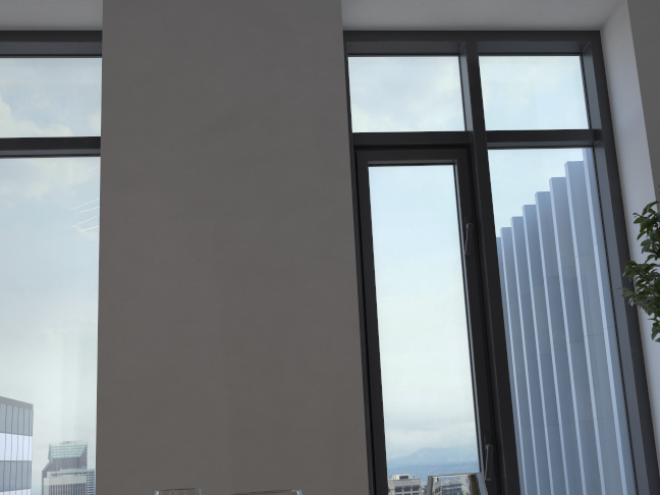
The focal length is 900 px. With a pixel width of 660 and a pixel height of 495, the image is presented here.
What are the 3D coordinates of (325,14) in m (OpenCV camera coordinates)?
(-0.02, -1.00, 3.88)

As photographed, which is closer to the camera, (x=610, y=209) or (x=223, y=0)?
(x=223, y=0)

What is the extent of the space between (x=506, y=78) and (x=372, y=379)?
1.62m

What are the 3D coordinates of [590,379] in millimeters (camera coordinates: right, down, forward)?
(1180, 599, 4047)

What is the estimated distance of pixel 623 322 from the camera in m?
4.03

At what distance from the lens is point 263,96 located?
12.4ft

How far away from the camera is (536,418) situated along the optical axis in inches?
157

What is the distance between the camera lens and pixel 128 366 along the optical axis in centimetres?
347

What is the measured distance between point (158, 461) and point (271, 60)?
1.68 m

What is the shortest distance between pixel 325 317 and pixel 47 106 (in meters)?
1.68

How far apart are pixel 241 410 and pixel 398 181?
4.47ft

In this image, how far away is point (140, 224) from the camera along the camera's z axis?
142 inches

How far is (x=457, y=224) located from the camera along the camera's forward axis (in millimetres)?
4183

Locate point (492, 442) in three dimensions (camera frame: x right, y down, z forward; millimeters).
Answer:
(707, 848, 3906)

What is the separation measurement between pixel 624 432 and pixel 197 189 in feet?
7.10

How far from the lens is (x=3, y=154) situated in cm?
410

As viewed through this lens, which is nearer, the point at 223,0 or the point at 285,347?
the point at 285,347

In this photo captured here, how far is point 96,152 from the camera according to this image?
412cm

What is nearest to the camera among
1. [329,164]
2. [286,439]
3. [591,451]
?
[286,439]

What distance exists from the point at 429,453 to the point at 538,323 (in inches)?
30.6

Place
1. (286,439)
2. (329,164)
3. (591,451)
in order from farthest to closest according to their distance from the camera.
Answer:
(591,451)
(329,164)
(286,439)

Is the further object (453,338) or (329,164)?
(453,338)

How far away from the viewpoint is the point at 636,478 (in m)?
3.95
